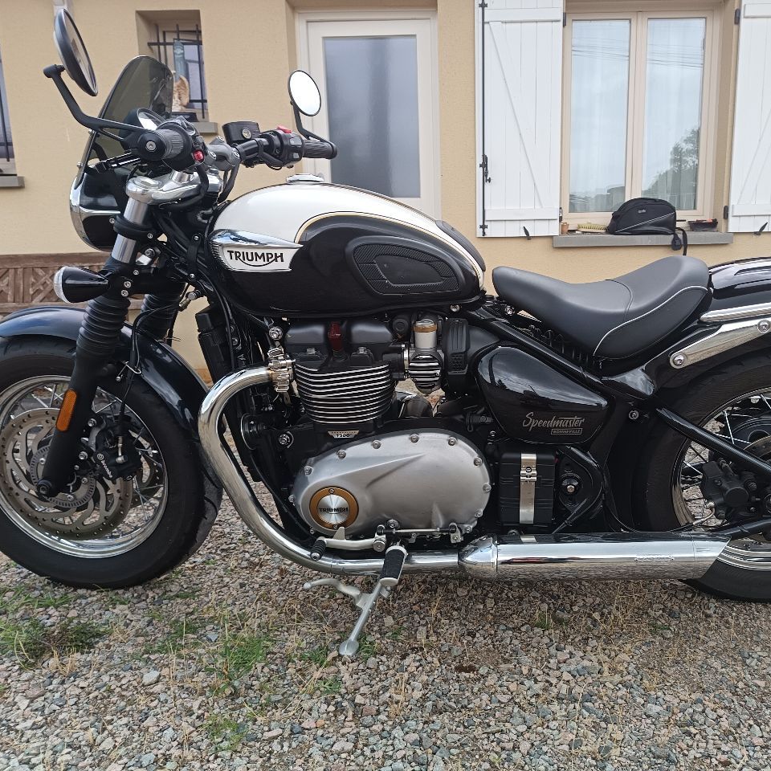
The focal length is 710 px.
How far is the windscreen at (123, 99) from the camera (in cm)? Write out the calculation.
Endpoints: (158, 60), (106, 158)
Actual size ≈ 20.8 cm
Size in the image = √((158 − 106)² + (158 − 60)²) = 111 px
Distance from the camera = focal length × actual size ÷ size in the image = 710 × 20.8 ÷ 111 = 133.0 cm
